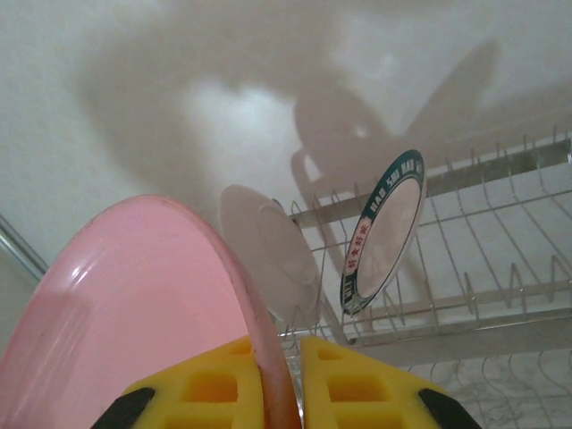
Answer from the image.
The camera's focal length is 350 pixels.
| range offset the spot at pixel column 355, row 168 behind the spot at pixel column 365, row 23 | 0.111 m. |
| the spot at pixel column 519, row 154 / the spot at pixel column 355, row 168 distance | 0.210 m. |
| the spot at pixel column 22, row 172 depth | 0.676 m. |
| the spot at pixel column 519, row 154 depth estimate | 0.424 m. |
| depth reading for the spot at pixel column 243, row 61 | 0.472 m. |
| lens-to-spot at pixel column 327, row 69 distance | 0.459 m. |
